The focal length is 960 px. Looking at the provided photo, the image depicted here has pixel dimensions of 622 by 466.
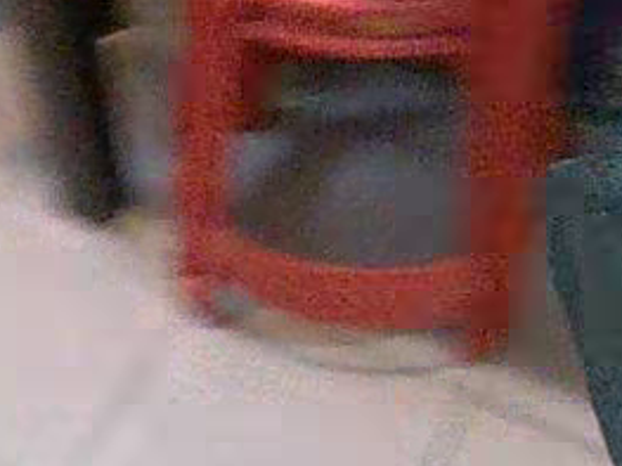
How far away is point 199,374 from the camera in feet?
3.028

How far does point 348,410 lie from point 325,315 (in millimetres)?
101

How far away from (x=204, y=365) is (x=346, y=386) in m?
0.133

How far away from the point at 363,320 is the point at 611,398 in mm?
761

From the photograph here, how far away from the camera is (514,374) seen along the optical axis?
36.35 inches

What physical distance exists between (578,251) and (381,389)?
82.7 centimetres

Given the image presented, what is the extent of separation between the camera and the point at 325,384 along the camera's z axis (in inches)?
36.12

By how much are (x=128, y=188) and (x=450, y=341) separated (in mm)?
367

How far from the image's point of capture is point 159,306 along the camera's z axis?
96.7 cm

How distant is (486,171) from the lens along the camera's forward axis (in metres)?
0.759

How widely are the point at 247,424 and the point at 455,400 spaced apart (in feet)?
0.614

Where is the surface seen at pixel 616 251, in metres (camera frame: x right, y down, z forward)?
(0.027, 0.001, 0.092)

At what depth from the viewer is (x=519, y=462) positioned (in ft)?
2.872

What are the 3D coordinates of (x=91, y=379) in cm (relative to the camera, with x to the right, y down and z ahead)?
(-21.1, 13.9, 91.8)

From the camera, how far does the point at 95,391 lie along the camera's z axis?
2.985 ft

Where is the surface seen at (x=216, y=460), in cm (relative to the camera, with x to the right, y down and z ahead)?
(-8.6, 19.9, 87.4)

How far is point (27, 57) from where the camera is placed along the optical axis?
2.792 feet

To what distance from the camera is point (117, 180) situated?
100.5 cm
